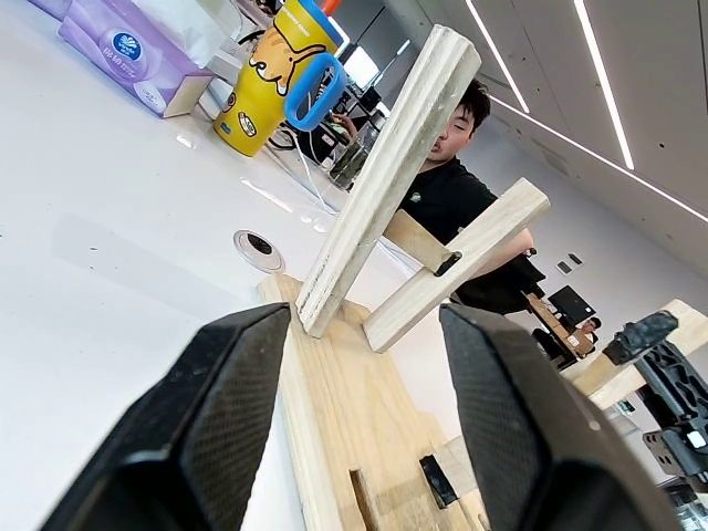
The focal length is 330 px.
Operator: I need to know if the yellow cup seen at x=260, y=90 is closer than 0.64 metres to the camera.
Robot: Yes
Operator: how far is the table seen at x=111, y=167 from point x=61, y=336 in real life
(Unit: metres) Just the number.
Robot: 0.167
Operator: Depth check: is the table seen at x=111, y=167 in front of the purple tissue pack seen at x=127, y=50 from the camera's point of view?
Robot: Yes
Operator: Farther one, point x=219, y=162 or point x=51, y=242?
Robot: point x=219, y=162
Operator: camera to point x=264, y=273 distance pls
(Unit: metres) Just the number.
Robot: 0.318
